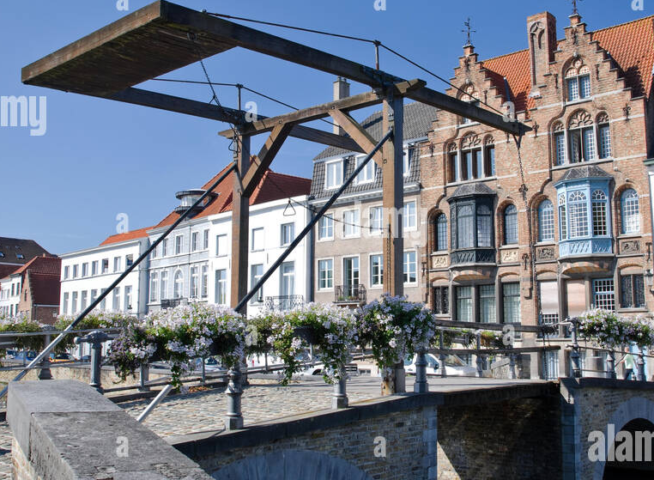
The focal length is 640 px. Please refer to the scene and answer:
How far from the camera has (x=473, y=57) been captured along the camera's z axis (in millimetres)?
29918

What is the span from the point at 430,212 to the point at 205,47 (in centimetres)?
2295

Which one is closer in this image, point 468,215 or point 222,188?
point 468,215

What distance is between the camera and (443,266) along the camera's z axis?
28864 mm

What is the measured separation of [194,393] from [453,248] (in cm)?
1747

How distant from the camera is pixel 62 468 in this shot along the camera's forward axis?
3848 mm

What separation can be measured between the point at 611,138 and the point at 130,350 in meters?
23.6

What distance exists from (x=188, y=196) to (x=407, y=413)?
350 inches

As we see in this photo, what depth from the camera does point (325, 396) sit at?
1247cm

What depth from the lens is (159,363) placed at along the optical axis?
673cm

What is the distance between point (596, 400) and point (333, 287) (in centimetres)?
1832

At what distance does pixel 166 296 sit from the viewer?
41.9 metres

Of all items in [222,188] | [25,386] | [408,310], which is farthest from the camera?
[222,188]

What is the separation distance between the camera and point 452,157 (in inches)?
1167

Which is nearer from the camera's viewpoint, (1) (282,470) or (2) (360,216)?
(1) (282,470)

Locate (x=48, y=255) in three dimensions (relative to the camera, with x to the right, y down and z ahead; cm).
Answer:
(-2811, 164, 6812)

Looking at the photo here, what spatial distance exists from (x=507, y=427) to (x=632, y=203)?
45.1 feet

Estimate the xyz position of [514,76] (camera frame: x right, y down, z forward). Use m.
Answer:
(8.94, -7.75, 30.31)

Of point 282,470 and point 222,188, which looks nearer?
point 282,470

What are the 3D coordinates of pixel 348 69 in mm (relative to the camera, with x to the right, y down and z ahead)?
(300, -2305, 8859)

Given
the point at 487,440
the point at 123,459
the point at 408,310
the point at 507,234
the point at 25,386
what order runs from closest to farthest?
the point at 123,459 < the point at 25,386 < the point at 408,310 < the point at 487,440 < the point at 507,234

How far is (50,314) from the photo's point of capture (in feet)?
188

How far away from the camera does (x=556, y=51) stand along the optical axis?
27137 millimetres
